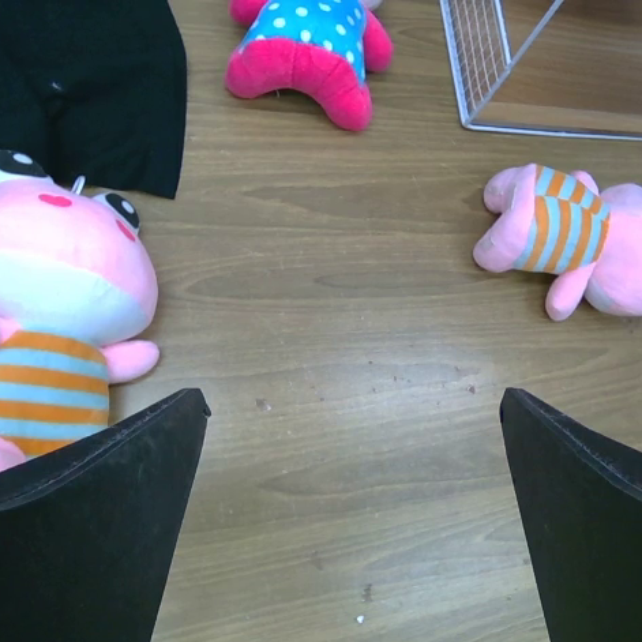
**Question:** Measuring x from the photo's centre, increasing to the right, is the toy's horizontal error positive or negative?
**Answer:** positive

**Question:** With pixel columns counted from the left edge, is the centre column minus the black cloth at <71, 82>'s column negative or positive?
**Answer:** positive

